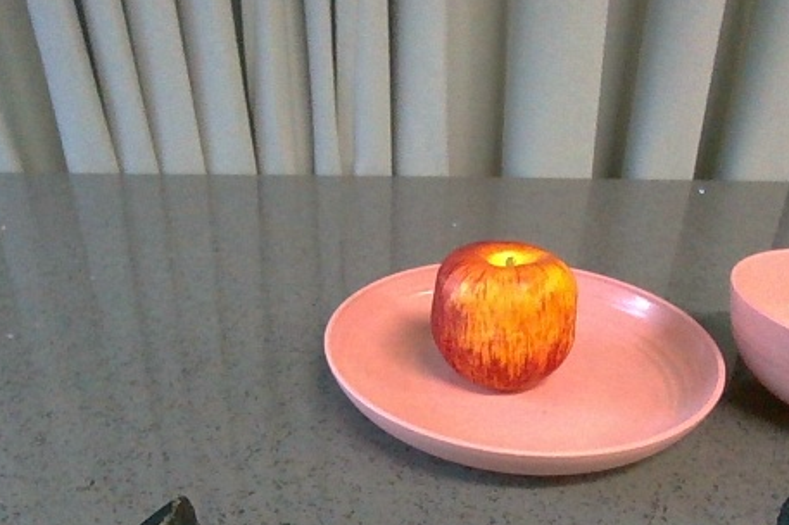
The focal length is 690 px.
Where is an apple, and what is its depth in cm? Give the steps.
Pixel: (504, 296)
Edge pixels: (498, 389), (508, 242)
Apparent span = sqrt((508 - 498)**2 + (389 - 242)**2) = 147 px
Real span ~ 7.1 cm
Distance from the camera = focal length * real span / apparent span = 690 * 7.1 / 147 = 33.3 cm
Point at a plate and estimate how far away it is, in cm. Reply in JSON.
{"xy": [639, 379], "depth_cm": 34.8}
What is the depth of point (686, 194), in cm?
67.1
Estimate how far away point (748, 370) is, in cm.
37.0
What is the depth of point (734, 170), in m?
0.717
